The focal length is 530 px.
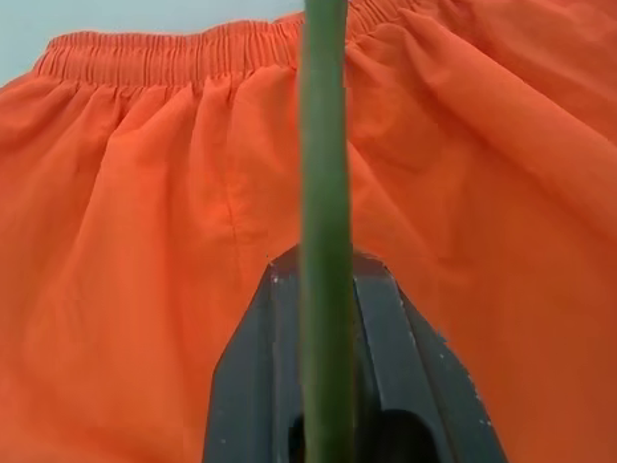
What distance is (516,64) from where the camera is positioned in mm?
197

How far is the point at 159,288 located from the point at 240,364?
0.443ft

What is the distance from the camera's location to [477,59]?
19.5 cm

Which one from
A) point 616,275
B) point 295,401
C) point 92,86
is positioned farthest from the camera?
point 92,86

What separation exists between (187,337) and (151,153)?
78 millimetres

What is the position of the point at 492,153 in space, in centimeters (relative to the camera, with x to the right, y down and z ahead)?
(6.5, -2.8, 19.1)

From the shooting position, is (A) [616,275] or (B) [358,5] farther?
(B) [358,5]

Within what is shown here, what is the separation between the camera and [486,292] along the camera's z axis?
0.180 metres

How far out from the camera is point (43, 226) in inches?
8.19

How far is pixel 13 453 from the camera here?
17.9 cm

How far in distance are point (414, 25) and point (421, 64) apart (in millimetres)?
18

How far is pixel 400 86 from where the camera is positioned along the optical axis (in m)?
0.208

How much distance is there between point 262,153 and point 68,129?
8.8 cm

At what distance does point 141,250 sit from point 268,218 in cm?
5.1

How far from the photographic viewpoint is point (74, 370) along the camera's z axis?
0.607ft

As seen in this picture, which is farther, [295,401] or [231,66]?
[231,66]

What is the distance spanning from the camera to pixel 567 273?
17.6 cm

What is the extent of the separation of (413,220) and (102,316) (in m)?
0.120

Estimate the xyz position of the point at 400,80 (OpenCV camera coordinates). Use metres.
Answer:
(0.036, -0.060, 0.210)

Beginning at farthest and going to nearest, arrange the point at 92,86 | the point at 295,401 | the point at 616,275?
the point at 92,86, the point at 616,275, the point at 295,401

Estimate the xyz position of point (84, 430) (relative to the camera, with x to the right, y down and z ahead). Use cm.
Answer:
(-7.9, 7.1, 17.6)

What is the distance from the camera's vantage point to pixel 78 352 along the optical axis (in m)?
0.187

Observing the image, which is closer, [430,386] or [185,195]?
[430,386]
